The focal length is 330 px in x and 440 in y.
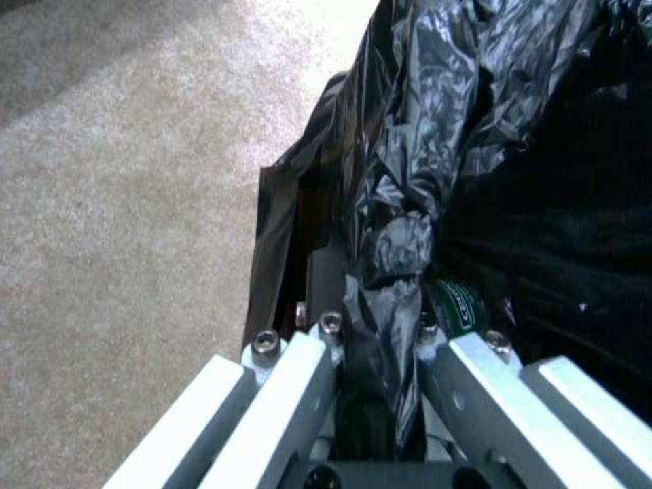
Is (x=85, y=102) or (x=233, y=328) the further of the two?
(x=85, y=102)

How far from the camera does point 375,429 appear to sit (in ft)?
0.295

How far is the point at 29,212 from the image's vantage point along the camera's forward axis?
0.359 meters

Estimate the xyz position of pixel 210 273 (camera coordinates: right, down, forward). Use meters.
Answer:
(-0.140, 0.028, 0.402)

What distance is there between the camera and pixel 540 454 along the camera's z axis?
61mm

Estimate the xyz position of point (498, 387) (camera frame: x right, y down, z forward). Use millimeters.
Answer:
(39, 24, 74)

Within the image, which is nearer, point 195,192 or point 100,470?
point 100,470

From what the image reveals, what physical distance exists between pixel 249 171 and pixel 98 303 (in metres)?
0.223

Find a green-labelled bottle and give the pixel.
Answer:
(458, 306)

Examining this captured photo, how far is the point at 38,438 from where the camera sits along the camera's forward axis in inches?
11.51

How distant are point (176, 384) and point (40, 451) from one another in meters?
0.114

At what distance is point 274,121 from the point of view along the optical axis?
53.1cm

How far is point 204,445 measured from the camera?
67 millimetres

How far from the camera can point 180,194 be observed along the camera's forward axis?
0.428 meters

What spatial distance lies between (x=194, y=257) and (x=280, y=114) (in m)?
0.235

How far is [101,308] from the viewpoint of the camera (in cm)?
34.7

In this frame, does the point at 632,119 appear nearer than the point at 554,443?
No

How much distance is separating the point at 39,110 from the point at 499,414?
53.8 centimetres
